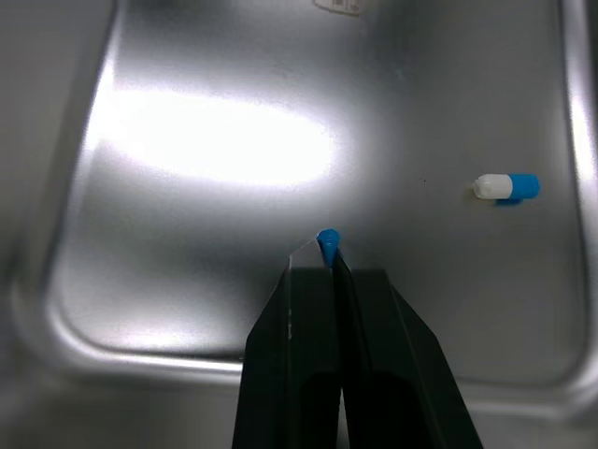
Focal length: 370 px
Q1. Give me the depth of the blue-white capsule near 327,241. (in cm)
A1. 10.5 centimetres.

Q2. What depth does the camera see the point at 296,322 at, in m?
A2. 0.065 metres.

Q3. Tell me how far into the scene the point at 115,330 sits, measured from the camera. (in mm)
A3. 98 millimetres.

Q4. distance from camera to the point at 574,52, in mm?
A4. 133 millimetres.

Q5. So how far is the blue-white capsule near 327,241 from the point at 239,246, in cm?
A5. 2.6 centimetres.

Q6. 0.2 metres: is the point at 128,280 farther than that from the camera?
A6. No.

